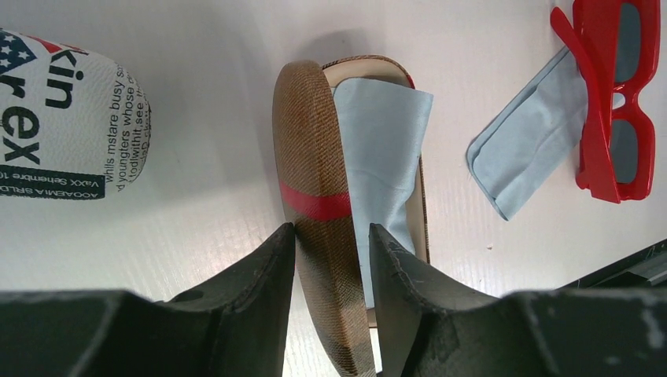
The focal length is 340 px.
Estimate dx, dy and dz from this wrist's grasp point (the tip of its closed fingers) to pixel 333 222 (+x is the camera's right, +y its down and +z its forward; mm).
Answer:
(1, -6, -25)

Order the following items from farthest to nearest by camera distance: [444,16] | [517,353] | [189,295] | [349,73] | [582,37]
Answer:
1. [582,37]
2. [444,16]
3. [349,73]
4. [189,295]
5. [517,353]

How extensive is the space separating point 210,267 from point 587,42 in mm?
272

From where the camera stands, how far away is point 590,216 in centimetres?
29.0

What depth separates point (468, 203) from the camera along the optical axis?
0.24 m

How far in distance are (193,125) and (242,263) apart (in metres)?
0.10

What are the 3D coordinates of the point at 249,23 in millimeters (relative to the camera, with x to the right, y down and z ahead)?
(-42, -82, 164)

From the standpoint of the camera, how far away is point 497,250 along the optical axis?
26.3 centimetres

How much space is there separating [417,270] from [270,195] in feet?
0.38

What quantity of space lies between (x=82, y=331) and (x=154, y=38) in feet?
0.52

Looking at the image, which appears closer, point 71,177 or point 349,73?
point 71,177

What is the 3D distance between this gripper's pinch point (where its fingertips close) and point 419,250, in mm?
90

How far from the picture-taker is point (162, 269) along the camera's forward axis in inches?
7.10

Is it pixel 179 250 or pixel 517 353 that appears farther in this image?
pixel 179 250

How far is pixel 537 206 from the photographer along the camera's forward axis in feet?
0.87

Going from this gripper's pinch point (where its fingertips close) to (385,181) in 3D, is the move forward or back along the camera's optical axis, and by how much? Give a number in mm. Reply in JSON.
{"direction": "forward", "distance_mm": 41}

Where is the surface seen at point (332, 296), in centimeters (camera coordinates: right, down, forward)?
(-0.2, 4.0, 13.0)

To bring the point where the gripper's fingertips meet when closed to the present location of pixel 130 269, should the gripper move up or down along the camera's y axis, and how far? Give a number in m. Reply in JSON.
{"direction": "down", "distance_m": 0.023}

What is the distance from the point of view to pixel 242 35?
0.539 feet

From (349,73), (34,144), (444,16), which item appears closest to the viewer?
(34,144)

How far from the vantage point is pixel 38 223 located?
0.511 feet

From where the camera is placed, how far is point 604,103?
0.709 ft

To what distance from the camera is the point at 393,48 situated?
19.2 cm

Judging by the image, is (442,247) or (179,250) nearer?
(179,250)

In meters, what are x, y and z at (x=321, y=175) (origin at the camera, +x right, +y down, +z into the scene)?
(-0.005, -0.006, 0.119)

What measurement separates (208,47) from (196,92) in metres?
0.02
